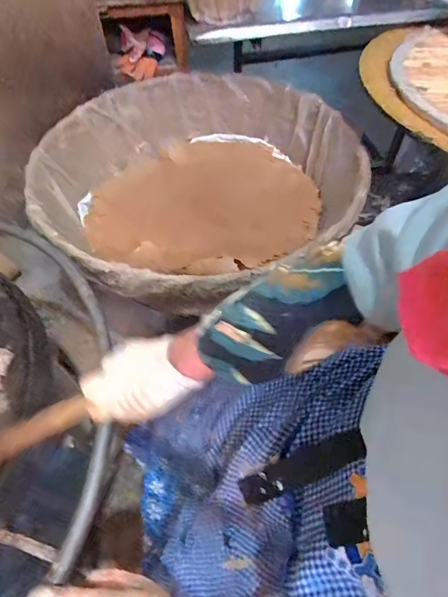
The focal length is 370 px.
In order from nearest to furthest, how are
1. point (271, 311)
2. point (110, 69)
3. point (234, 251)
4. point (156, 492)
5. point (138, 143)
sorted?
point (271, 311) → point (156, 492) → point (234, 251) → point (110, 69) → point (138, 143)

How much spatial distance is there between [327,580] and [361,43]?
51.50 inches

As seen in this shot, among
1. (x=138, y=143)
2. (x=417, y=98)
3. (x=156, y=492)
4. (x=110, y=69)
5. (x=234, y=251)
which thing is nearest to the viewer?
(x=156, y=492)

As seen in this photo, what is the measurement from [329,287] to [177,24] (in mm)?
1148

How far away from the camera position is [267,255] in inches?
37.98

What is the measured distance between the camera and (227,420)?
1.624ft

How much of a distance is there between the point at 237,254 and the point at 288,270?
614mm

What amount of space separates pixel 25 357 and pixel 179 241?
23.09 inches

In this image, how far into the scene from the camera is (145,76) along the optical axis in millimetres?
1120

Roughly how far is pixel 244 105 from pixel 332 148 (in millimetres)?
304

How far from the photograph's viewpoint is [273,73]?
138.9 cm

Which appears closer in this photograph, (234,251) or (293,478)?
(293,478)

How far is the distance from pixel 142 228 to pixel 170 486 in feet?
2.158

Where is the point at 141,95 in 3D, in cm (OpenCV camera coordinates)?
(-25.7, -63.5, 115.9)

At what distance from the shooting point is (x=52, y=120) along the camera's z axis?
1170 mm

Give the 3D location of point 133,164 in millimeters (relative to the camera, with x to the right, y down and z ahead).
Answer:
(-283, -418, 1151)

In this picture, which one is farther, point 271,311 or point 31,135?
point 31,135

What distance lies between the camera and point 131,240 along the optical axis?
39.30 inches

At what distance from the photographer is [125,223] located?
39.83 inches

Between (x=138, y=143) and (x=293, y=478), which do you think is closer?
(x=293, y=478)

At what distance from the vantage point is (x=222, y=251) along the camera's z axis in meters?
0.996

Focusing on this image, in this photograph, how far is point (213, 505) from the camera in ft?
1.529

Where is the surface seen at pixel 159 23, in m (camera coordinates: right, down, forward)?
(-0.192, -0.814, 1.097)
